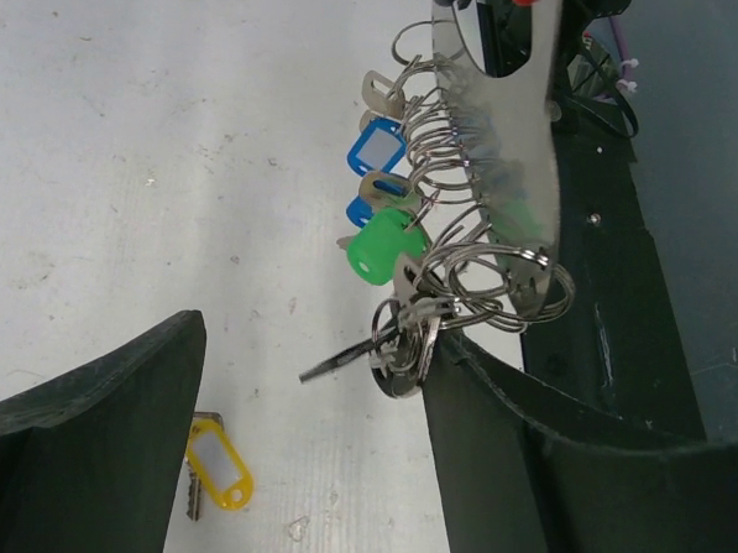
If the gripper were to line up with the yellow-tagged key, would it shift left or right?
My answer: left.

